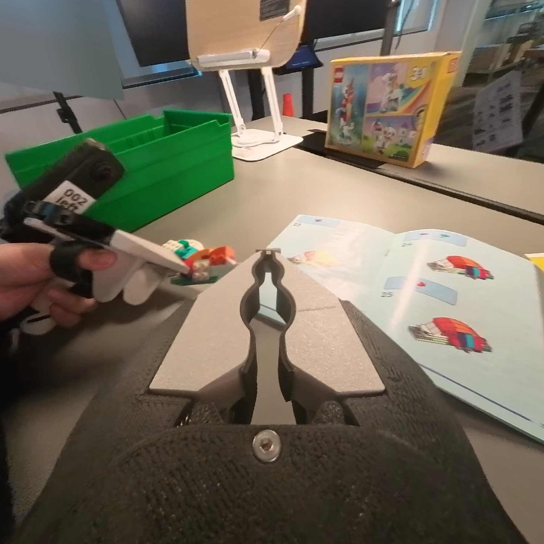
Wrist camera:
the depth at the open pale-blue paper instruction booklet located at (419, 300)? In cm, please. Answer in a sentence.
The range from the camera to the open pale-blue paper instruction booklet located at (419, 300) is 20.1 centimetres.
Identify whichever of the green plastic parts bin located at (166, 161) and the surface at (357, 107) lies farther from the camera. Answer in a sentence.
For the green plastic parts bin located at (166, 161) versus the surface at (357, 107), the deeper object is the surface at (357, 107).
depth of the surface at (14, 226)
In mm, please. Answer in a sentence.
The camera sees the surface at (14, 226) at a depth of 221 millimetres.
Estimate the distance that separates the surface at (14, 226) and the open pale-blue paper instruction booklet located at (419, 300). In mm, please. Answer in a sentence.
The surface at (14, 226) and the open pale-blue paper instruction booklet located at (419, 300) sit about 362 millimetres from each other.
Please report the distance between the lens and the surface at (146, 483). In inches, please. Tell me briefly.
The surface at (146, 483) sits 1.7 inches from the camera.
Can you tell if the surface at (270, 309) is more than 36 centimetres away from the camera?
Nope.
